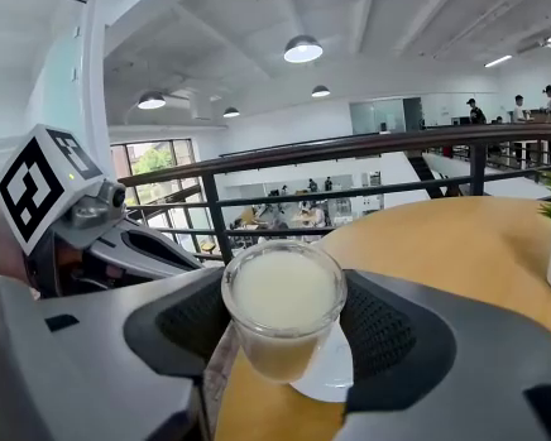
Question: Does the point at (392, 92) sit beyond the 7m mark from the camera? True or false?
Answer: false

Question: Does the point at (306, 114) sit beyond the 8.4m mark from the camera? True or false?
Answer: false

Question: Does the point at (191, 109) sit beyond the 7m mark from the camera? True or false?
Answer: false

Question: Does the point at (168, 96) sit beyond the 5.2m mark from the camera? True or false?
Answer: false

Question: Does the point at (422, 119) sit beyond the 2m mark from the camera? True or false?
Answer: true

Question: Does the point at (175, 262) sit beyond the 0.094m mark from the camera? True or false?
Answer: true

